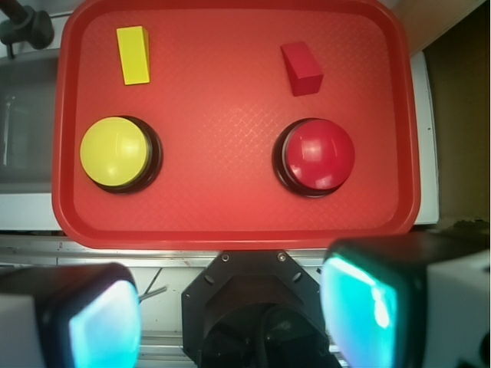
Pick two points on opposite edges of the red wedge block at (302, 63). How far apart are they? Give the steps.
True span ≈ 6.5 cm
Edge pixels: (297, 42), (310, 93)
Apparent span = sqrt((310 - 297)^2 + (93 - 42)^2) = 53 px
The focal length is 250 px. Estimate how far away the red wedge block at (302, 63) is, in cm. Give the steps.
Depth = focal length * true span / apparent span = 250 * 6.5 / 53 = 30.7 cm
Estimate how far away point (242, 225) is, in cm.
29.7
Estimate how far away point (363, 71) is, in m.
0.311
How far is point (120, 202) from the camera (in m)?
0.294
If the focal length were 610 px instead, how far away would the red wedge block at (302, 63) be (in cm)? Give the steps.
Depth = focal length * true span / apparent span = 610 * 6.5 / 53 = 74.8 cm
